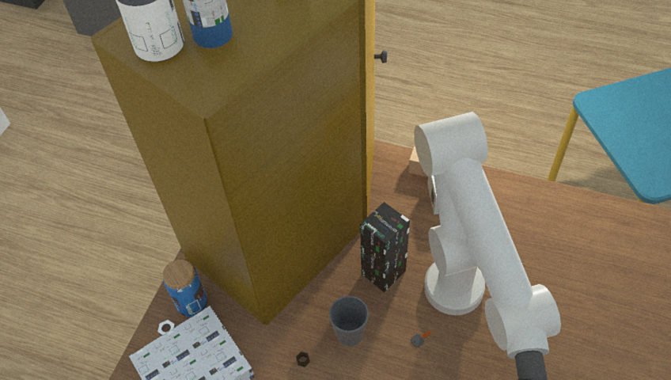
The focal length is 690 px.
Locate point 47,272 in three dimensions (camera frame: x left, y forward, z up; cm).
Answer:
(100.4, 238.5, -28.8)

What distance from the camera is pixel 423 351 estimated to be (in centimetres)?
141.9

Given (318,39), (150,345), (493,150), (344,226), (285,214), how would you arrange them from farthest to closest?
(493,150), (344,226), (150,345), (285,214), (318,39)

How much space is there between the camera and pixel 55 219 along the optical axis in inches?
99.04

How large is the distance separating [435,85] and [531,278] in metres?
1.466

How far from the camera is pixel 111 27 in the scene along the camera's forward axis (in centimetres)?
105.6

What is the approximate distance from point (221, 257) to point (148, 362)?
262 mm

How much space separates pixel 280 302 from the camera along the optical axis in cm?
146.0

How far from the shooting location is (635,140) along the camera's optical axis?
2.031 m

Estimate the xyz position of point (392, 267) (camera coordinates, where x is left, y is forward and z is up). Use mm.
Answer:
(-121, 1450, -165)

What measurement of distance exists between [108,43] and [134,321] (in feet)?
4.680

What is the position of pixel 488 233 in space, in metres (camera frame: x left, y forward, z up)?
(-0.277, 1.242, -0.080)

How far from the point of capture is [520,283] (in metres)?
1.251

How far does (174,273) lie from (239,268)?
166 mm

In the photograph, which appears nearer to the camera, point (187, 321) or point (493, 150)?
point (187, 321)

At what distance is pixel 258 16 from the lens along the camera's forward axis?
3.467ft

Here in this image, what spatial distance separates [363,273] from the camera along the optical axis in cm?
151.9

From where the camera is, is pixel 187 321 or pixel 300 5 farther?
pixel 187 321

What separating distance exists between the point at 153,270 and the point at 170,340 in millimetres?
1015

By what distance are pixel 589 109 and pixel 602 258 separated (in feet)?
2.393

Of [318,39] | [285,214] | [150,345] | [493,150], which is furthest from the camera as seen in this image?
[493,150]

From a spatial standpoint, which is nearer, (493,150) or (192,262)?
(192,262)

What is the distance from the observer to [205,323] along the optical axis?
4.660 feet
